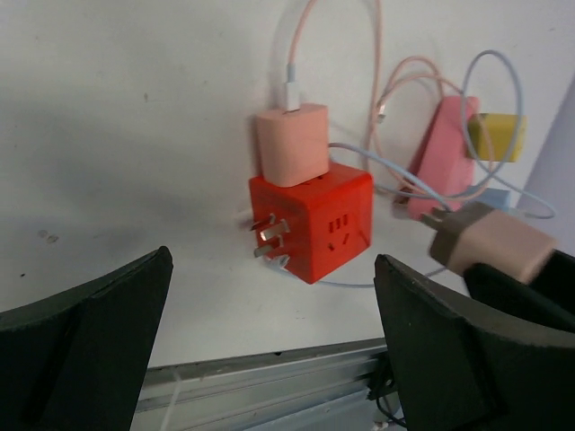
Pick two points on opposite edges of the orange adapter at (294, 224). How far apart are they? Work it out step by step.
True size ≈ 8.0 cm
Opposite edges: (252, 228), (371, 219)
Size in pixels = sqrt((371 - 252)^2 + (228 - 219)^2) = 119 px
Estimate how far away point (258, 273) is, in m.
0.271
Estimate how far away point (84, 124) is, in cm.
16.4
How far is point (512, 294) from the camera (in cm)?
15.1
